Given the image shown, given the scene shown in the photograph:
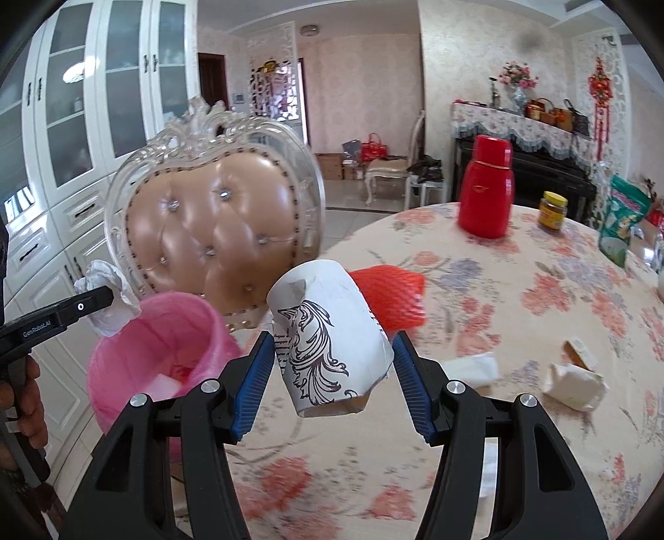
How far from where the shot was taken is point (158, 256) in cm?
49.1

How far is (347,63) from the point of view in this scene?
9.564ft

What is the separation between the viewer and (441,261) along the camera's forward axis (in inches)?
17.88

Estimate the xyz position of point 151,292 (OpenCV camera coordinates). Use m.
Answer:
(-0.456, 0.045, 0.523)

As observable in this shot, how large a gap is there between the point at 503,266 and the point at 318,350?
0.48 meters

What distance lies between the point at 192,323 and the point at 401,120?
3.88m

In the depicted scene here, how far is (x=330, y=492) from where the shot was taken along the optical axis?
16.7cm

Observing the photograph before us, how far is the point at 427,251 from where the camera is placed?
1.598 ft

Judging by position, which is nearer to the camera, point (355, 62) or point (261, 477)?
point (261, 477)

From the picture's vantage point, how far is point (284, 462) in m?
0.19

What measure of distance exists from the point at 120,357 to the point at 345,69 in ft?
13.96

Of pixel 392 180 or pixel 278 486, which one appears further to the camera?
pixel 392 180

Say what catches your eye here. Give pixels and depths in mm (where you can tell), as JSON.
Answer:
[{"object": "floral tablecloth", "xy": [518, 290], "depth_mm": 367}, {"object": "red thermos", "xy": [487, 193], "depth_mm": 475}, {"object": "green bag", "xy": [622, 216]}, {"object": "jar", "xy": [552, 209]}, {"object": "white paper cup", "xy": [328, 332], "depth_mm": 97}, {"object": "crumpled white carton", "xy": [574, 384]}]

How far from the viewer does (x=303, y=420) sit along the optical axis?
232 millimetres

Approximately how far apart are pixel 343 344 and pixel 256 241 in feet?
1.59

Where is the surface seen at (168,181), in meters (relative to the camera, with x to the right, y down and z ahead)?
(-0.366, -0.205, 0.453)

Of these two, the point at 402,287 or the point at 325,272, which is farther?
the point at 402,287

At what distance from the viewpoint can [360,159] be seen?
11.661ft
